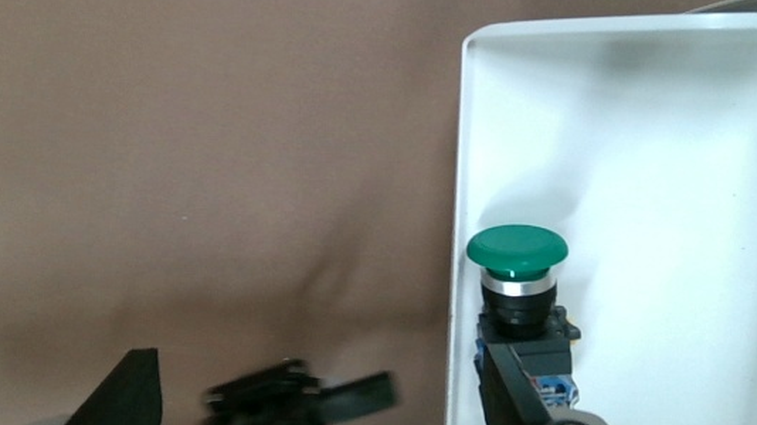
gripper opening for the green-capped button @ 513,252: 37 mm
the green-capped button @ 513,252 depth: 206 mm
